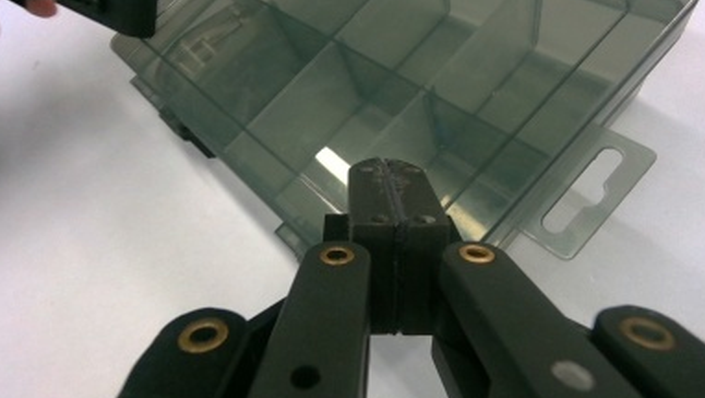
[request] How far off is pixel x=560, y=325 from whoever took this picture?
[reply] Depth: 56 mm.
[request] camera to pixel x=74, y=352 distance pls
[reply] Looks like 191 mm.
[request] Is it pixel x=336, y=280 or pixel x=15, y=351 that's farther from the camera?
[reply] Pixel x=15, y=351, by depth.
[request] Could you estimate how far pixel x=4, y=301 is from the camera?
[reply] Close to 221 mm.
